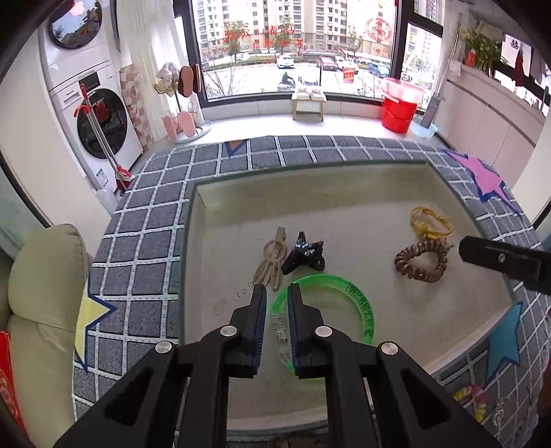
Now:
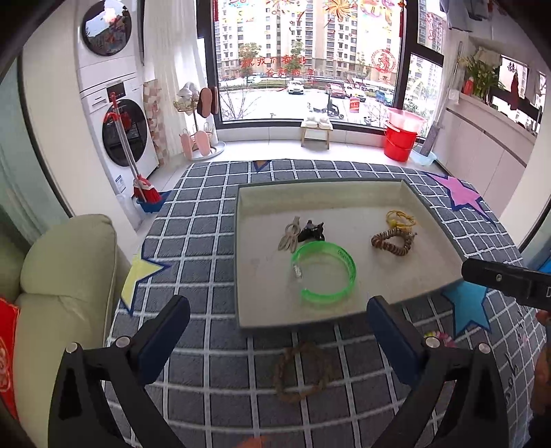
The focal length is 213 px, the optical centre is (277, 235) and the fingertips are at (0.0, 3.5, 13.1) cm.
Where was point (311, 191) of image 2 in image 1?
[303, 182]
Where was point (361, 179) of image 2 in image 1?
[371, 162]
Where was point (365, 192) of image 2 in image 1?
[378, 180]
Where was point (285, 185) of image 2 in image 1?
[265, 176]
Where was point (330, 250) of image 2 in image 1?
[334, 285]
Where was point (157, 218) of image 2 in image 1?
[105, 236]
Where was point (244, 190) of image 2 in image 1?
[204, 188]
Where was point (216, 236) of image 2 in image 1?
[169, 262]
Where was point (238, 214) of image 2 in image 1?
[192, 228]
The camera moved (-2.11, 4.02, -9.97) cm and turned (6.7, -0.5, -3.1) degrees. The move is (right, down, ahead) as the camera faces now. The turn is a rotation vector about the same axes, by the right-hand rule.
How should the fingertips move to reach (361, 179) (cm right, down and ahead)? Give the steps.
Match in image 1: (371, 162)
Lens distortion: too large to triangulate
Estimated depth ≈ 32.0 cm
Right of the camera ≈ 13.7 cm
Down from the camera ≈ -9.1 cm
From the fingertips = (right, down, depth) − fingertips = (13.7, -9.1, 32.0) − (0.0, 3.5, 13.1) = (13.7, -12.6, 18.9) cm
Would closing now pinch that exact spot? no
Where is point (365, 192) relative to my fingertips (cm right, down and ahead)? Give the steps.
Match in image 1: (378, 180)
Lens distortion: large, but it mostly cancels out here
With the camera's turn undone = (378, 180) rotated by (-6.7, 0.5, 3.1) degrees = (380, 211)
Shift in y = 211 − 192 = 19 px
Pixels from centre = 211 − 235 = -24 px
Depth = (focal length × move down − pixels from centre × move ahead) ÷ shift = (213 × 4.02 − (-24) × (-9.97)) ÷ 19 = (856.26 − 239.28) ÷ 19 = 616.98 ÷ 19 = 32.5 cm
Right of the camera ≈ 14.4 cm
Down from the camera ≈ -7.2 cm
From the fingertips = (right, down, depth) − fingertips = (14.4, -7.2, 32.5) − (0.0, 3.5, 13.1) = (14.4, -10.7, 19.4) cm
Would closing now pinch that exact spot? no
